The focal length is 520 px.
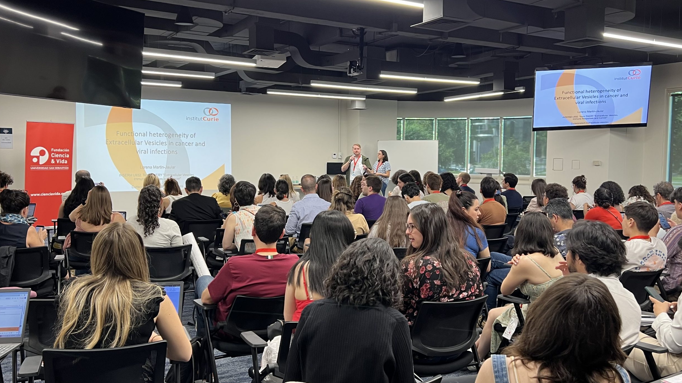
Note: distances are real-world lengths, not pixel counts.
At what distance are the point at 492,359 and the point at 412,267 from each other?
1277mm

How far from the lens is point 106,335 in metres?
1.92

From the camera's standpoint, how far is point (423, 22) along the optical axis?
564 centimetres

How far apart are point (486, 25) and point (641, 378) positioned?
202 inches

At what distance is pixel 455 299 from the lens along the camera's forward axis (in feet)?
8.93

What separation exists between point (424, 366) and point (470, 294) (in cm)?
45

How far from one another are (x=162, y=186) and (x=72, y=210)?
591 centimetres

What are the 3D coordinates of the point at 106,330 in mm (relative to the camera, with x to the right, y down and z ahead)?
(-874, 518, 1929)

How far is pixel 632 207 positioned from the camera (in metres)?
3.79

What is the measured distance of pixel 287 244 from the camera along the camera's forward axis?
536 centimetres

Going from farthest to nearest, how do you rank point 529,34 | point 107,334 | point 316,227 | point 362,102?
point 362,102, point 529,34, point 316,227, point 107,334

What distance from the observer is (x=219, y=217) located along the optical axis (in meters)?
6.02

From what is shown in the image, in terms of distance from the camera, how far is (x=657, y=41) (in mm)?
6628

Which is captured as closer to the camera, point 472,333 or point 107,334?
point 107,334

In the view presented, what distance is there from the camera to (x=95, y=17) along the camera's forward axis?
4.59 m

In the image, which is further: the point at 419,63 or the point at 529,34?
the point at 419,63

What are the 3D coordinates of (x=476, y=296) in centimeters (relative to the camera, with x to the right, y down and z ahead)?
(74, 57, 281)

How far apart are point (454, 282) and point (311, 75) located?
9.30 m

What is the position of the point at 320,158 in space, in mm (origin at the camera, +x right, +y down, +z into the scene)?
(-553, -896, 13961)

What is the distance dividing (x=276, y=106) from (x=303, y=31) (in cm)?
475

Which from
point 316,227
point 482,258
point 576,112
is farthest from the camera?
point 576,112

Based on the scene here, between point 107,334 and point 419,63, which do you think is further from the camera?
point 419,63

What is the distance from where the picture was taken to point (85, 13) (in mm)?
4514
